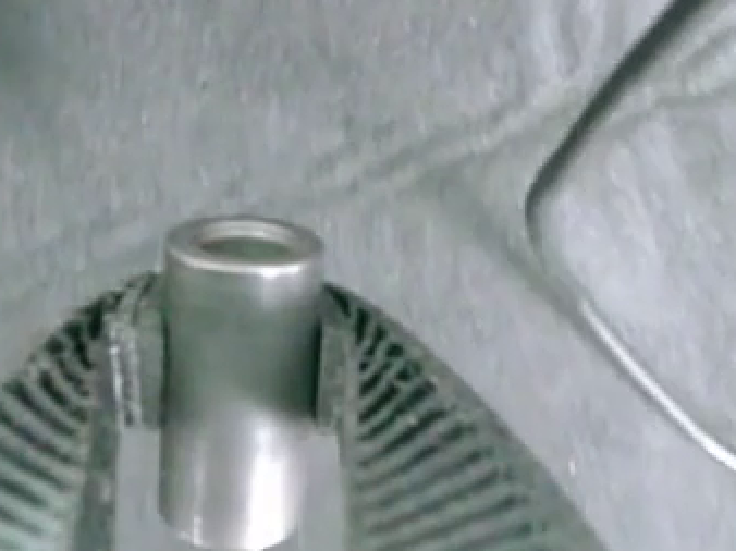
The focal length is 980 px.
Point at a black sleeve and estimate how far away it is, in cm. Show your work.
Location: (244, 395)
Opposite edges: (167, 383), (317, 385)
Span in the image = √((317 − 167)² + (385 − 383)²) = 150 px
True span ≈ 1.9 cm
Distance from the camera = focal length × true span ÷ span in the image = 980 × 1.9 ÷ 150 = 12.4 cm
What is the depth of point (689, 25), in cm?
18.9
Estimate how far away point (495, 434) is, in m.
0.098
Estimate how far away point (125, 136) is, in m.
0.202
